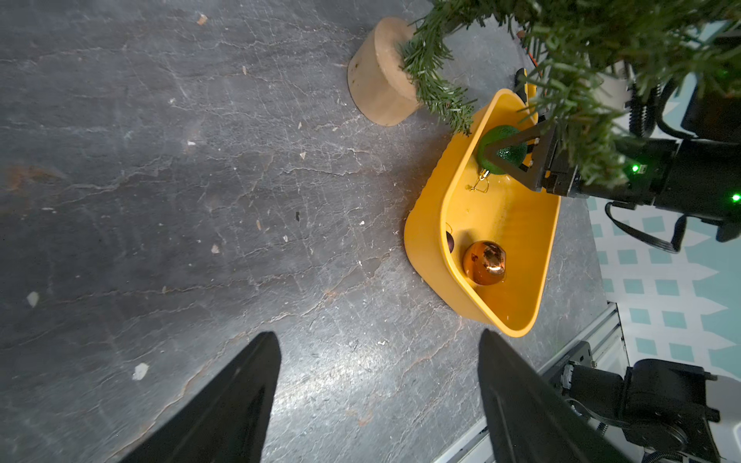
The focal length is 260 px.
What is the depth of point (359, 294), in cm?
23.2
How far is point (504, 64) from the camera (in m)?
0.510
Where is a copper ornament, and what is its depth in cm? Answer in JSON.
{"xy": [483, 263], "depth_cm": 29.8}
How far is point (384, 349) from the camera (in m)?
0.237
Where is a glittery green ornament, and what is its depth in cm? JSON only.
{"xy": [496, 136], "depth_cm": 32.2}
